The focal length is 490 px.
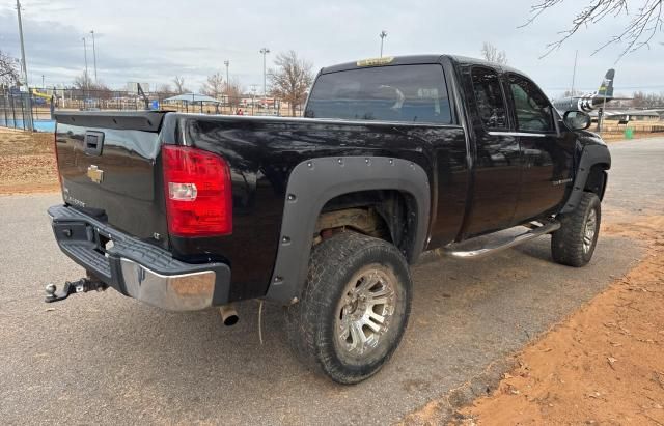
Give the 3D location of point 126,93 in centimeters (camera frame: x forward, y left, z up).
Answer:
(3472, 1470, 852)

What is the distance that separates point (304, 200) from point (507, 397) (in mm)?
1697

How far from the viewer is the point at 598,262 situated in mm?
5715

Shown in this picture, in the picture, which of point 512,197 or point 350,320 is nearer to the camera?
point 350,320

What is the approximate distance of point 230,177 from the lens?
2240 mm

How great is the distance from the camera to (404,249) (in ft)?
10.9

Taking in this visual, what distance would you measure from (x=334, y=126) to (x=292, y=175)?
41 cm

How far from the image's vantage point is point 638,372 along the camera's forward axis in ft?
10.4

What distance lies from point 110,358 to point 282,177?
1.86m

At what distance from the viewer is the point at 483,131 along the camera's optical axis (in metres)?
3.72

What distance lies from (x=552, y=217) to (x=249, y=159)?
4.00 metres

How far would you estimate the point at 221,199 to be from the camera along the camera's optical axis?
2.23 metres

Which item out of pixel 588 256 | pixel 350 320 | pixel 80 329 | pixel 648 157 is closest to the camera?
pixel 350 320

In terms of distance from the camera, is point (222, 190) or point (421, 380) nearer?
point (222, 190)

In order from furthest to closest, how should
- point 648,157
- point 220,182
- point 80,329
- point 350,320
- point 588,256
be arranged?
point 648,157, point 588,256, point 80,329, point 350,320, point 220,182

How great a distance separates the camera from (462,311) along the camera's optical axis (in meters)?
4.14

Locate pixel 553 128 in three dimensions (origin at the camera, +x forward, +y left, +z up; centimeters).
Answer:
(466, -212, 82)

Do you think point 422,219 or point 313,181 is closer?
point 313,181

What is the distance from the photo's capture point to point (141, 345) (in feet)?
11.1

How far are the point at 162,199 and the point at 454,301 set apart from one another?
115 inches

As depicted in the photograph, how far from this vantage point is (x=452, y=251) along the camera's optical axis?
12.5 ft

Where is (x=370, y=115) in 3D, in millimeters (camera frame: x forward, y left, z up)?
(4184, -335, 839)

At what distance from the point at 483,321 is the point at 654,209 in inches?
288
